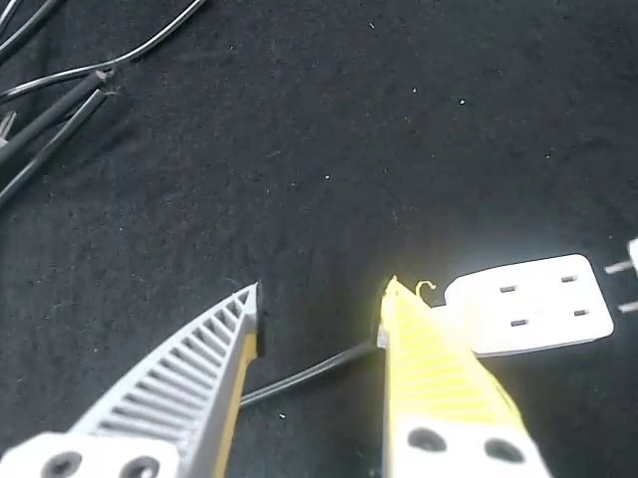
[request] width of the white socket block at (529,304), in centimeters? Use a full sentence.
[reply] The width of the white socket block at (529,304) is 3.1 cm.
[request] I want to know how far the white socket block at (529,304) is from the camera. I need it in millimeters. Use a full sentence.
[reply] Looking through the camera, the white socket block at (529,304) is about 158 mm away.
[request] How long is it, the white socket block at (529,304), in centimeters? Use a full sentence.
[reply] The longest side of the white socket block at (529,304) is approximately 4.9 cm.
